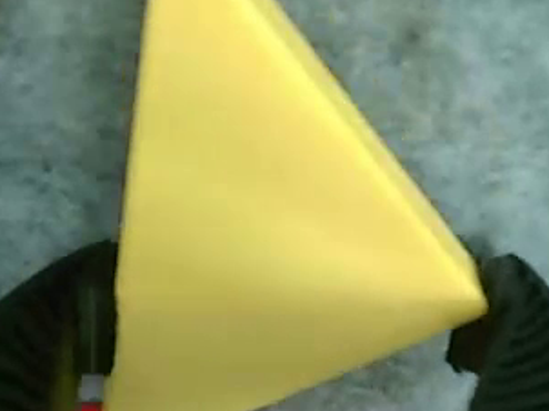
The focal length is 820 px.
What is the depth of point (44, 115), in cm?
11.0
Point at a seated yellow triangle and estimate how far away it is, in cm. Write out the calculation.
Position in the image: (284, 257)
Endpoints: (128, 172), (426, 201)
Apparent span = sqrt((426 - 128)**2 + (201 - 172)**2) = 299 px
Actual span ~ 3.7 cm
Distance from the camera = focal length * actual span / apparent span = 820 * 3.7 / 299 = 10.1 cm
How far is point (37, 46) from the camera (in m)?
0.103
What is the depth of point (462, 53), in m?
0.099
